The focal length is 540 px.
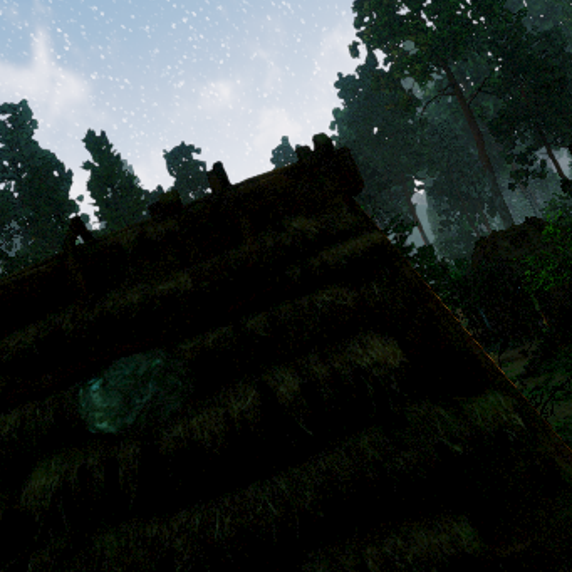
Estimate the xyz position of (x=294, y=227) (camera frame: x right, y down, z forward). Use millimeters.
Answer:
(75, -648, 5744)

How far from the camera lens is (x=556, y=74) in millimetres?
65088

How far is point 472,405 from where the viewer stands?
3762 millimetres

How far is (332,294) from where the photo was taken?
4.81 metres

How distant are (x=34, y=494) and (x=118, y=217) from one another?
62499 mm

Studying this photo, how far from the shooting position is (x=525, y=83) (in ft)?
218

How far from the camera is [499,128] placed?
66.2 meters

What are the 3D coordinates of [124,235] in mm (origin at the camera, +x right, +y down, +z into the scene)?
(-2002, -638, 6453)

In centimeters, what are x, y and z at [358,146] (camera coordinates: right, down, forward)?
(1004, -2000, 7604)

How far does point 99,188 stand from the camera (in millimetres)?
65111

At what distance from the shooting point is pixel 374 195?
75.4 metres

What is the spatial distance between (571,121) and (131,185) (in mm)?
52530

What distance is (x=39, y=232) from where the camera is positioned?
59620mm

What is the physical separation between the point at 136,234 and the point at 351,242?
2734 mm

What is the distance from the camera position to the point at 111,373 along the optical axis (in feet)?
15.1
